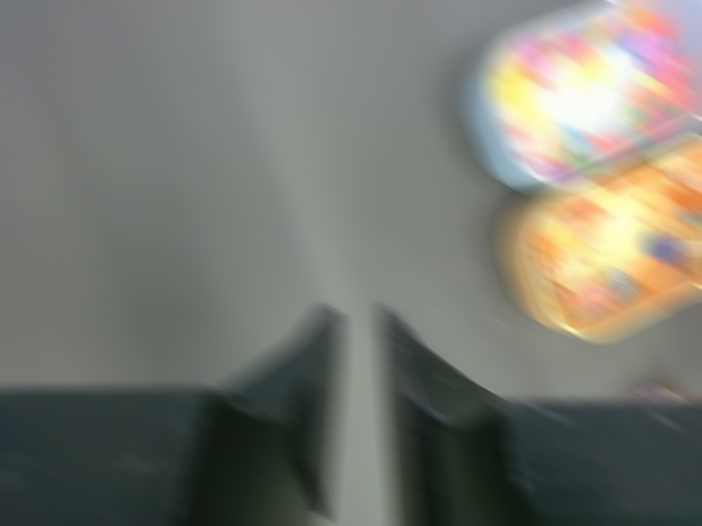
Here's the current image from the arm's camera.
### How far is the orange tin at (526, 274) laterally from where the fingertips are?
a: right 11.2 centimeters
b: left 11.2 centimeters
a: right 11.2 centimeters

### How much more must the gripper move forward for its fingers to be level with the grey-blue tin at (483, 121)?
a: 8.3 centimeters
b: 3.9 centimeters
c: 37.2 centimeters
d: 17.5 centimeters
d: 17.5 centimeters

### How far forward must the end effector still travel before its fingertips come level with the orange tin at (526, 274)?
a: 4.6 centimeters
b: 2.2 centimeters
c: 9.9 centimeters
c: 9.9 centimeters

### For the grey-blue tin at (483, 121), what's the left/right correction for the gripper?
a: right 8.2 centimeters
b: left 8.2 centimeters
a: right 8.2 centimeters

